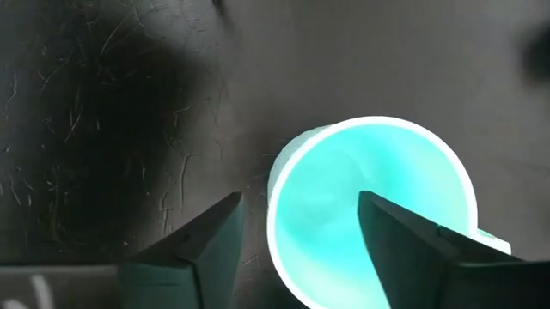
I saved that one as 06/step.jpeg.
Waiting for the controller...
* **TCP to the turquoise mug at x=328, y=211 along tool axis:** 79 mm.
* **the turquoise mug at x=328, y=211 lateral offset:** 27 mm to the right.
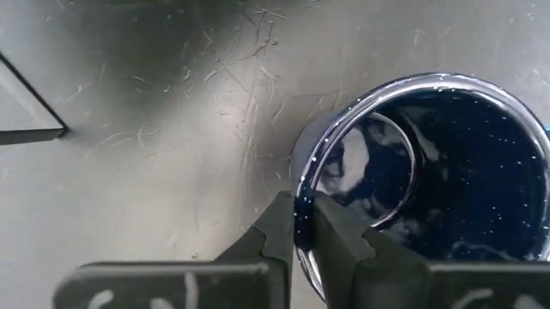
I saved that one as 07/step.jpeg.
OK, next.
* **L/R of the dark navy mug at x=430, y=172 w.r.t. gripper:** Right.
